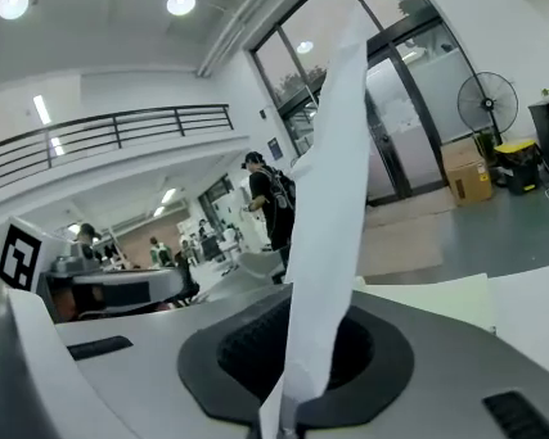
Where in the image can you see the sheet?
[332,208]

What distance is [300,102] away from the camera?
11.386 feet

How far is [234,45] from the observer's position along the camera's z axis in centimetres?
358.2

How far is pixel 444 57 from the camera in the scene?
1.550 meters

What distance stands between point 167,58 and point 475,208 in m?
6.553

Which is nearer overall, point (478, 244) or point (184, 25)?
point (478, 244)

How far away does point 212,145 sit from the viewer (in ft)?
13.035

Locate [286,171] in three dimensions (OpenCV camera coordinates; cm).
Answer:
(24.1, -103.5, 408.8)

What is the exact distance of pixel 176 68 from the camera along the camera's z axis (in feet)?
12.228

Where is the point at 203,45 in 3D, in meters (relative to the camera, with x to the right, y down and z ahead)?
(-2.091, -4.551, 3.921)

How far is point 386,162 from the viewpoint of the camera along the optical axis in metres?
2.898

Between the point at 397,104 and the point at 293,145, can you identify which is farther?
the point at 293,145

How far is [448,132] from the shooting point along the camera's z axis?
2.024 meters

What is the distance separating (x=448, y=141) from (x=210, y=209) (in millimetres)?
6679

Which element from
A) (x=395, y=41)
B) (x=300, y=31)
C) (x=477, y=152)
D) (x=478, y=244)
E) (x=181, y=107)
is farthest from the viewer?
(x=181, y=107)

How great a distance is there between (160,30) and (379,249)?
19.828 ft

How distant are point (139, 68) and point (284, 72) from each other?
332.2 cm

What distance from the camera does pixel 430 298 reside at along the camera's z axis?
0.337 m
